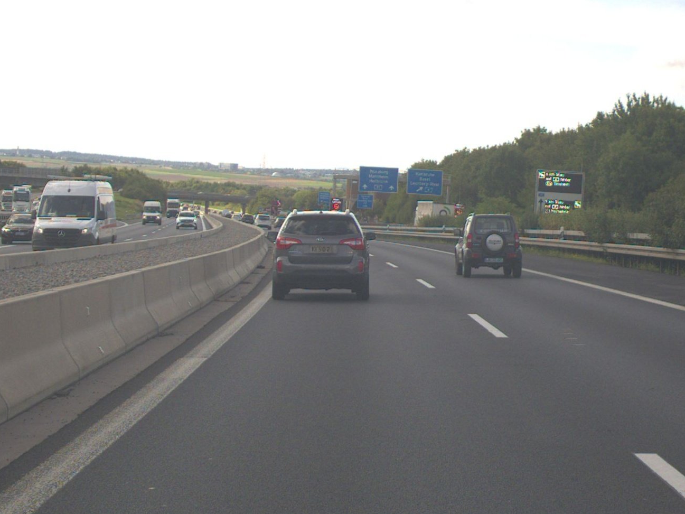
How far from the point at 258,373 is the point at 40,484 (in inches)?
307

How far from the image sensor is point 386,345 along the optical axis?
21863mm

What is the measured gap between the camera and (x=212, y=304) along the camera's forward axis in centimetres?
3010

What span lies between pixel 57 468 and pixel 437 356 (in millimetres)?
9338

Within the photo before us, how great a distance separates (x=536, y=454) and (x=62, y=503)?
352 centimetres

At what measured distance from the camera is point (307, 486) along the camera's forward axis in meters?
10.4

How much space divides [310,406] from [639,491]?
5.04m

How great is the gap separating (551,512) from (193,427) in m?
4.26

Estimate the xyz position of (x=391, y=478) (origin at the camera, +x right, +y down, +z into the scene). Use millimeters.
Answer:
(291, 1301, 10688)

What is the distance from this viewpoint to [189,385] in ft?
54.8

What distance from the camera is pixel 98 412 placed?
14452mm

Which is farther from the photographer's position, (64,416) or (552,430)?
(64,416)

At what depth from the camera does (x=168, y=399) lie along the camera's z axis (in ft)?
50.4

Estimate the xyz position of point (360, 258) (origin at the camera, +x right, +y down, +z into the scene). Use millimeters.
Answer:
(319, 16, 32490)

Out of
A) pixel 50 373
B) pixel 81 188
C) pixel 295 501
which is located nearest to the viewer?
pixel 295 501

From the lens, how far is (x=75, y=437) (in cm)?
1271

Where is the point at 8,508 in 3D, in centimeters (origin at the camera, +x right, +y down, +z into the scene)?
(-177, 132, 962)

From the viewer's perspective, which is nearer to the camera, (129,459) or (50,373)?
(129,459)

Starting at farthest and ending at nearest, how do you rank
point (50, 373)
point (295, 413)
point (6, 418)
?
point (50, 373) > point (295, 413) > point (6, 418)

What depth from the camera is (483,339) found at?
2314 cm

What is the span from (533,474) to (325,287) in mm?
22200

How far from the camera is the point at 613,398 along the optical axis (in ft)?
51.0

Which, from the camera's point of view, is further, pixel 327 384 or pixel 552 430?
pixel 327 384
